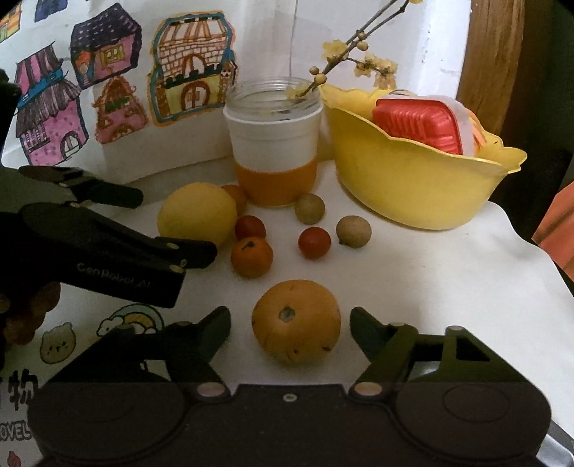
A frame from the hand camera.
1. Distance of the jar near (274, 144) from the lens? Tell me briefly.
About 196 millimeters from the camera.
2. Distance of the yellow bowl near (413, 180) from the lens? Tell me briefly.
About 181 millimeters from the camera.
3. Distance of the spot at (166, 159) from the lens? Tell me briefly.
About 225 millimeters from the camera.
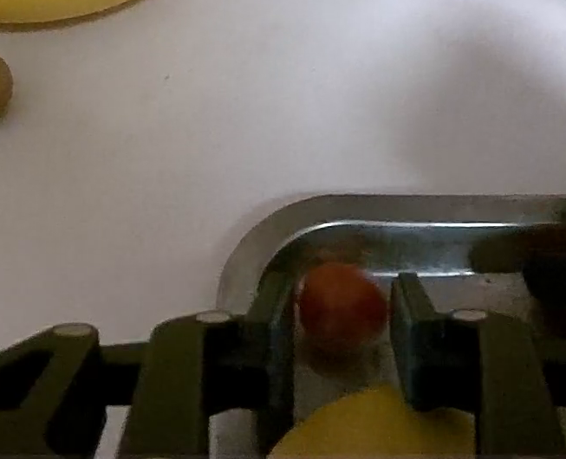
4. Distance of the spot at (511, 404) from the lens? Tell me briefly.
About 78 millimeters from the camera.
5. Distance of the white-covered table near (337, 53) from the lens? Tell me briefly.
About 258 millimeters from the camera.
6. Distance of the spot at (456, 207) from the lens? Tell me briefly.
About 195 millimeters from the camera.
